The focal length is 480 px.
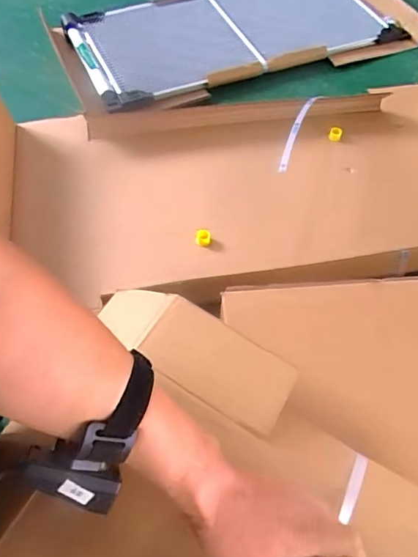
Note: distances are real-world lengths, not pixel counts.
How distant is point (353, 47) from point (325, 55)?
0.07 m

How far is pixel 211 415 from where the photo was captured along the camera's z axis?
47.3 centimetres

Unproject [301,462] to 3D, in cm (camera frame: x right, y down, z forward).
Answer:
(8.7, 17.2, 47.0)

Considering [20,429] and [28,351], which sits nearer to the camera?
[28,351]

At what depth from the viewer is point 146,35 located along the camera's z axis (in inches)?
41.14

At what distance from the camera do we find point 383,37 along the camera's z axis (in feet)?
3.41

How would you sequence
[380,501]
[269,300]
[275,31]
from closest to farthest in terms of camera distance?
[380,501]
[269,300]
[275,31]

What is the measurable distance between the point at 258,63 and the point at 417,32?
0.42 m

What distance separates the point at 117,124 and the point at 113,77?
0.505ft

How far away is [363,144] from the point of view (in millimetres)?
906

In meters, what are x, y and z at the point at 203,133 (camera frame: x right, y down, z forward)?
(-0.011, -0.283, 0.913)

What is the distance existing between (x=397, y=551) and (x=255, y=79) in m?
0.86

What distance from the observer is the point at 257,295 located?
0.60 metres

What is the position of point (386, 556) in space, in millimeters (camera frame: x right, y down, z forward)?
(159, 246, 452)

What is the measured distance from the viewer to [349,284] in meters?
0.61

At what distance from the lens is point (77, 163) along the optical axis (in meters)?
0.92

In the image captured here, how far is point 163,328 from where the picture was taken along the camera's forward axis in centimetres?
51.3

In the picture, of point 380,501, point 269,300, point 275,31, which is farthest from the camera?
point 275,31

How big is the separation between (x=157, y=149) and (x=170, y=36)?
33.0cm

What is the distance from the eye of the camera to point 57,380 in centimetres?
30.2

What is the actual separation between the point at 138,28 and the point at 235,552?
41.32 inches

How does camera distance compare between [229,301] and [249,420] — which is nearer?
[249,420]

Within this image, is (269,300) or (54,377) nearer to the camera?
(54,377)
